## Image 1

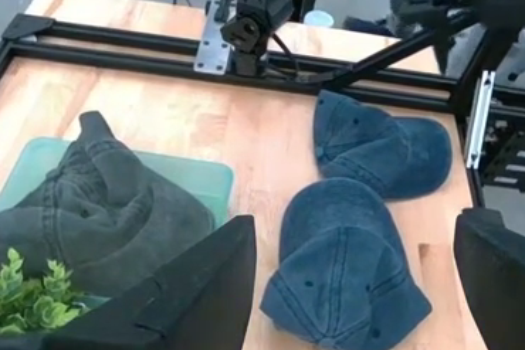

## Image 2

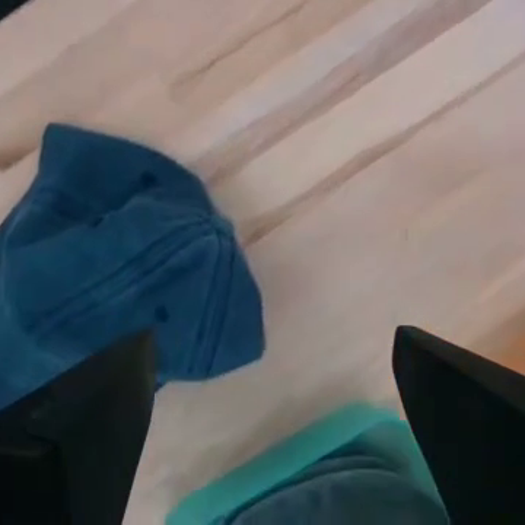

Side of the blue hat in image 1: right.
